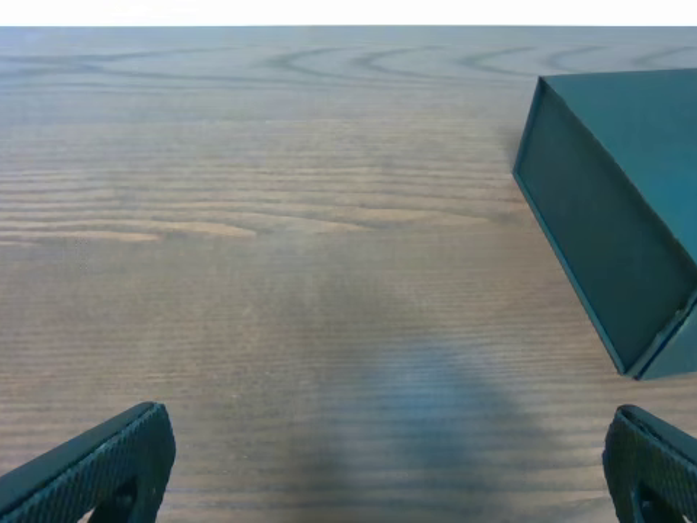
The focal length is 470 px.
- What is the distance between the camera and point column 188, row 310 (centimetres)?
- 27.8cm from the camera.
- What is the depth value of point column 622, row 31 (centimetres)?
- 55.4cm.
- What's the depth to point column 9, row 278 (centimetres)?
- Around 29.8cm.
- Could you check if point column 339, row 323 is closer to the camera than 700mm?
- yes
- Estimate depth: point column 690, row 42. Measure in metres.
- Roughly 0.532m.
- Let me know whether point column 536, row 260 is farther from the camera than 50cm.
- no
